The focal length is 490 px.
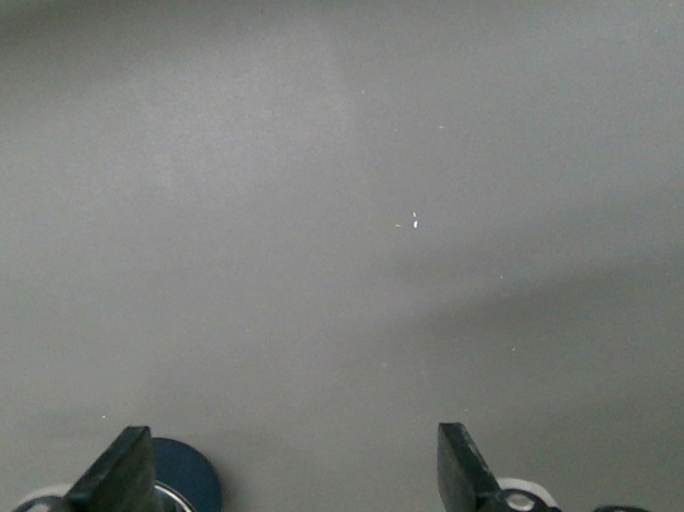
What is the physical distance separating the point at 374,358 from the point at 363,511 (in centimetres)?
20.6

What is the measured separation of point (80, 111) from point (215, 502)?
0.481 meters

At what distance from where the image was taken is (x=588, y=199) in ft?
1.718

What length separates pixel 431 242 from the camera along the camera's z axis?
1.767ft

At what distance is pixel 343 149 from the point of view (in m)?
0.523

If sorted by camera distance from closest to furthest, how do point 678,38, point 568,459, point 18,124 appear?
point 678,38 < point 18,124 < point 568,459

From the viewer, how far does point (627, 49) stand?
0.496 meters

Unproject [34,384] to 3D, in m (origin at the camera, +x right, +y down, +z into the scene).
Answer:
(-0.381, 0.160, 0.588)

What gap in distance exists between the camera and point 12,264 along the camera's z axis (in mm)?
560

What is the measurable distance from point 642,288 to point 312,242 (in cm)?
36.4

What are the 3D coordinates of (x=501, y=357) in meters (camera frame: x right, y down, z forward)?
(0.182, 0.116, 0.560)

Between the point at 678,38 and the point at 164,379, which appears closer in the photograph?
the point at 678,38

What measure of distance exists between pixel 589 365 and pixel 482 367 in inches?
4.75

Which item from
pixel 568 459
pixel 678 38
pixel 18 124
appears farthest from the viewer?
pixel 568 459

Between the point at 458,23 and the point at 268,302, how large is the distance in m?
0.354

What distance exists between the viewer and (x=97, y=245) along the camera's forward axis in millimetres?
552

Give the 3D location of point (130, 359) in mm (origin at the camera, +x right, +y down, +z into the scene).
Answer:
(-254, 125, 577)

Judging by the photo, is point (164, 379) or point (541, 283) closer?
point (541, 283)

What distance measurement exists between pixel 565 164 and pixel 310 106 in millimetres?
273

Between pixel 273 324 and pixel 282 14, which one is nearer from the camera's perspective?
pixel 282 14

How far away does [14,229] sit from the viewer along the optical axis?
0.552 meters

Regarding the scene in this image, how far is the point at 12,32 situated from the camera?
0.512m

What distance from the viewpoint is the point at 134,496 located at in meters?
0.136
